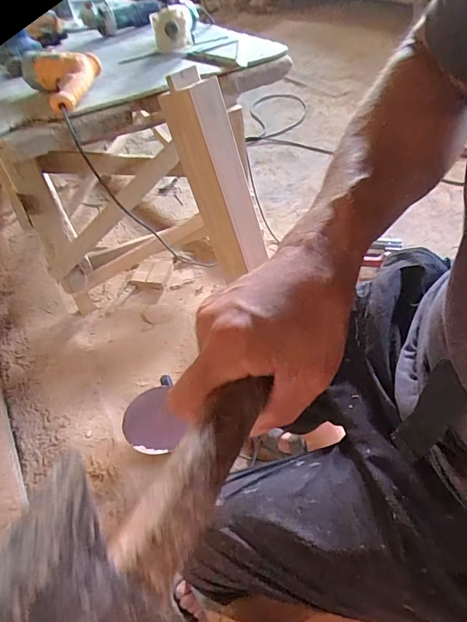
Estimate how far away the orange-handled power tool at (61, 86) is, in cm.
83.4
